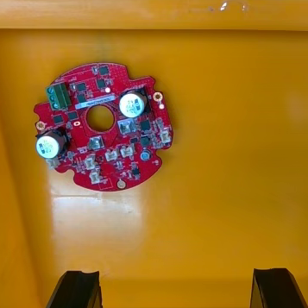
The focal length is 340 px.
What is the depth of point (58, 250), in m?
0.291
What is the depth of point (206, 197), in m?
0.269
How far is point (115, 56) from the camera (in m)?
0.223
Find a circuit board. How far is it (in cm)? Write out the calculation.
Pixel: (102, 127)
Edge pixels: (37, 131), (170, 122)
Size in pixels = sqrt((170 - 37)^2 + (131 - 122)^2) = 133 px
Actual size ≈ 9.2 cm
Distance from the camera = focal length * actual size / size in pixels = 340 * 9.2 / 133 = 23.5 cm
